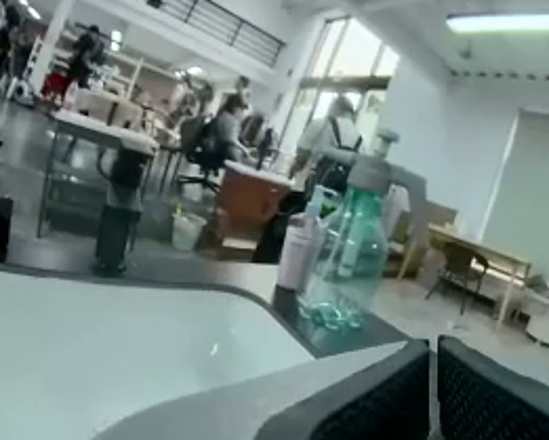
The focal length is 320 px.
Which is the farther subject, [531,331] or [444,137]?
[444,137]

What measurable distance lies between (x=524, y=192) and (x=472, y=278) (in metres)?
1.249

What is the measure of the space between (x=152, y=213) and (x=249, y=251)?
33.29 inches

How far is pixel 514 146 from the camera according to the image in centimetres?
293.4

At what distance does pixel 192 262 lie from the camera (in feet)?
2.035

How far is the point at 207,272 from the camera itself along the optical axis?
59.3 centimetres

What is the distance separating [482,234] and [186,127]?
3.468 m

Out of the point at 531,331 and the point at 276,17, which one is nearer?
the point at 531,331

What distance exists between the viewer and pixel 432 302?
111.43 inches

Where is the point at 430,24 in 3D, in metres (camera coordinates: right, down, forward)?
(1.503, -2.135, 2.740)

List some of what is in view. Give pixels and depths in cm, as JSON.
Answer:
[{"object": "spray bottle", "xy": [352, 255], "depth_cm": 46.6}]

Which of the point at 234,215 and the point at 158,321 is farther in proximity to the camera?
the point at 234,215

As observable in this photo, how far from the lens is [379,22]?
2894 millimetres

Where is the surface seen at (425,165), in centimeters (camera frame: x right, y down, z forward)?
(199.5, -73.6, 391.6)

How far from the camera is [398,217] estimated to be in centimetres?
406.5

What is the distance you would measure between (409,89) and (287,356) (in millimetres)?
4776

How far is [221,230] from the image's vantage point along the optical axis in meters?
2.807

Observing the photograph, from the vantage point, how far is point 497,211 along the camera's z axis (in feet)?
10.202
